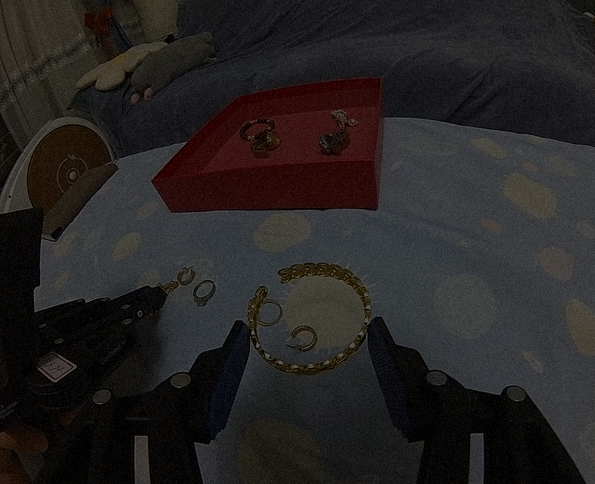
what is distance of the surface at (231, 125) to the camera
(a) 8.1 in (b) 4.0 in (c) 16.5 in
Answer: (c) 16.5 in
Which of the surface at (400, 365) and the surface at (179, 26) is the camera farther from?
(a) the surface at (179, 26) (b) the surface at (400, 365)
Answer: (a) the surface at (179, 26)
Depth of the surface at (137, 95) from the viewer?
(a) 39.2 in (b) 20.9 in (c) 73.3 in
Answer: (a) 39.2 in
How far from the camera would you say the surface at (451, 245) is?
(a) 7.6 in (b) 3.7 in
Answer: (a) 7.6 in
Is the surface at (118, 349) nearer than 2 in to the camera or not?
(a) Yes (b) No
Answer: (b) No
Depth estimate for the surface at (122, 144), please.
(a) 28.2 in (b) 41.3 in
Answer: (b) 41.3 in
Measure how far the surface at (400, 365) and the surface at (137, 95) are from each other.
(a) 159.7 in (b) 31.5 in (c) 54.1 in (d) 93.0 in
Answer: (c) 54.1 in
